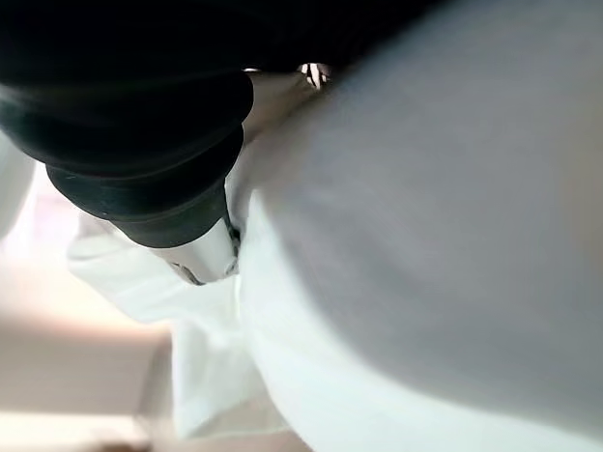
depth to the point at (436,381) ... 0.063m
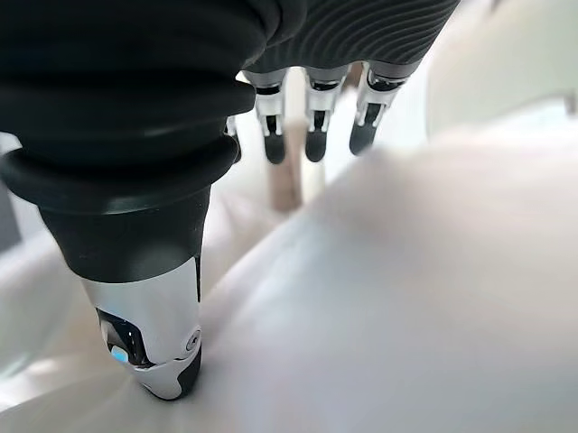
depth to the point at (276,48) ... 0.086m
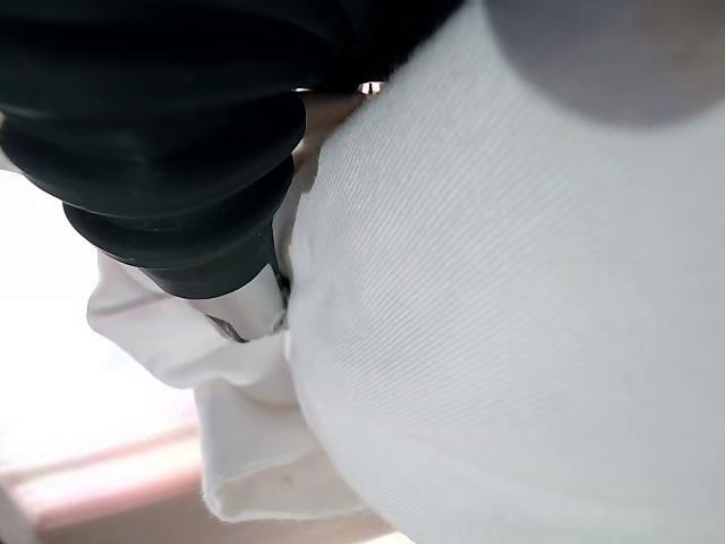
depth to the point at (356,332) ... 0.072m
